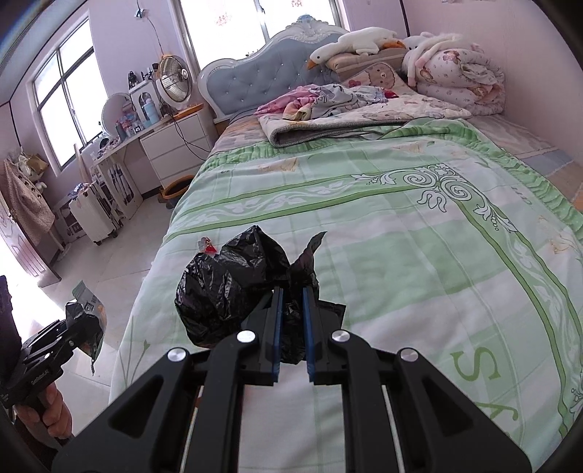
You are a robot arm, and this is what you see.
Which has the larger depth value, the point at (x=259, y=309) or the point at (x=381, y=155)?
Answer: The point at (x=381, y=155), it's more distant.
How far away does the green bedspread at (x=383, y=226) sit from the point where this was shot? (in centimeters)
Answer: 32.4 centimetres or so.
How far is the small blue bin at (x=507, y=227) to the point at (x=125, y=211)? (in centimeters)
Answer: I can't find the small blue bin in this picture.
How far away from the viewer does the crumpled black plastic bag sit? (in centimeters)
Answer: It's 11.1 centimetres away.
